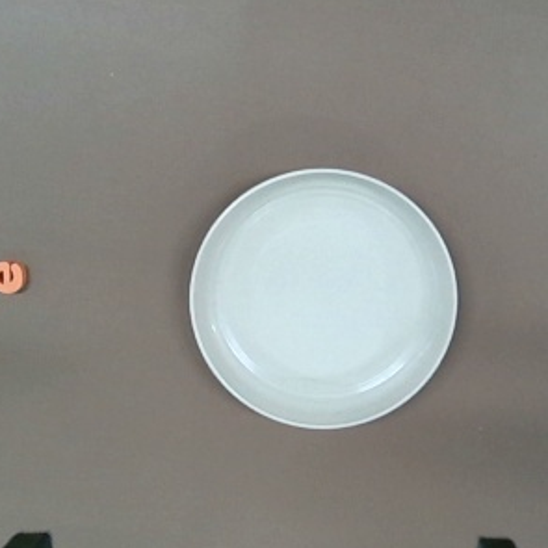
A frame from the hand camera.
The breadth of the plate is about 20 centimetres.
